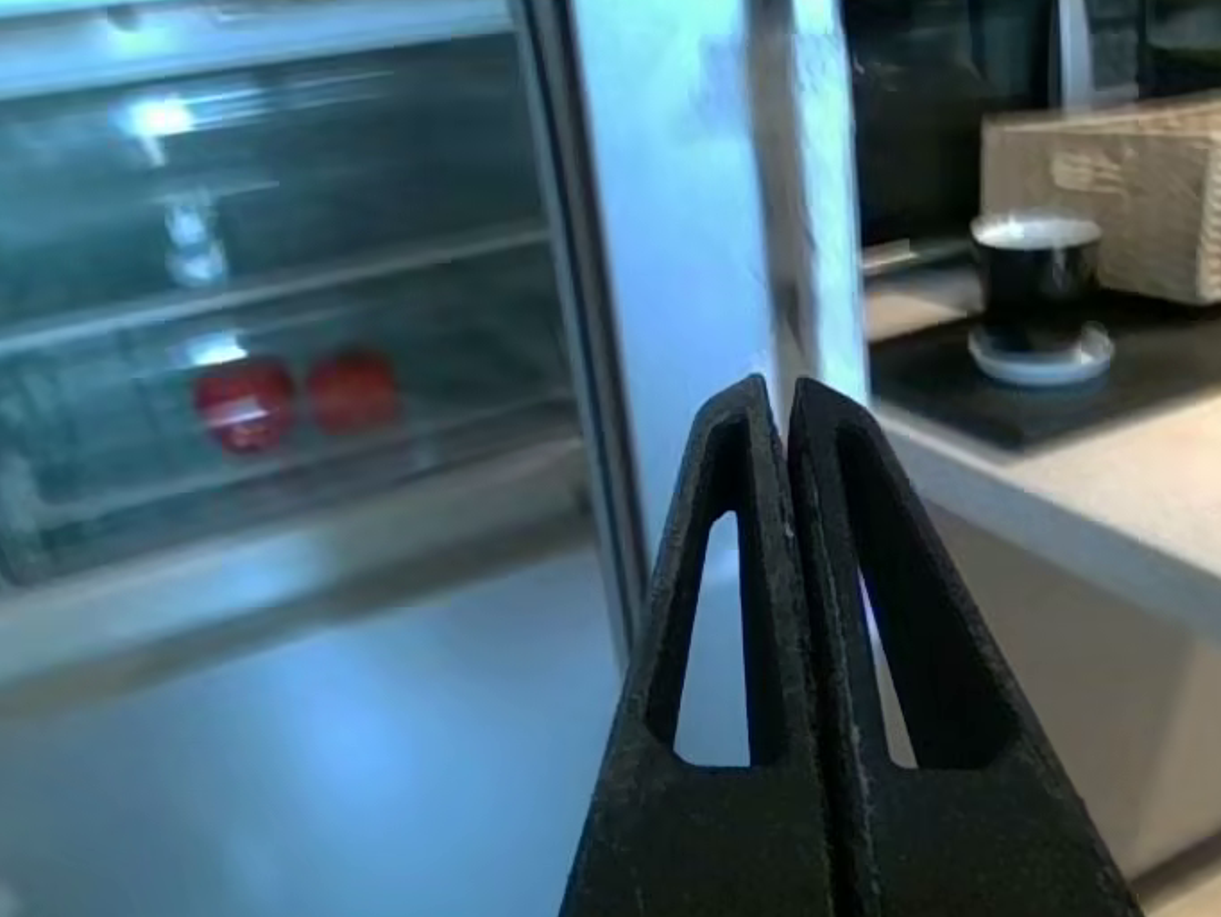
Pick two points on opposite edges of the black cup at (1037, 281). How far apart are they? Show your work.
Physical size ≈ 8.1 cm
Edges: (981, 281), (1092, 281)
Size in the image = 1092 − 981 = 111 px
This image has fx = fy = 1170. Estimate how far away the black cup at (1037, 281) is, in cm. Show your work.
Depth = focal length × physical size / size in the image = 1170 × 8.1 / 111 = 85.4 cm
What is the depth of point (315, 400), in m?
0.85
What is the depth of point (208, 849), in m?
0.78
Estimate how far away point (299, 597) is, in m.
0.82
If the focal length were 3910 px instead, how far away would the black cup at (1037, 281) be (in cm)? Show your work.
Depth = focal length × physical size / size in the image = 3910 × 8.1 / 111 = 285.3 cm
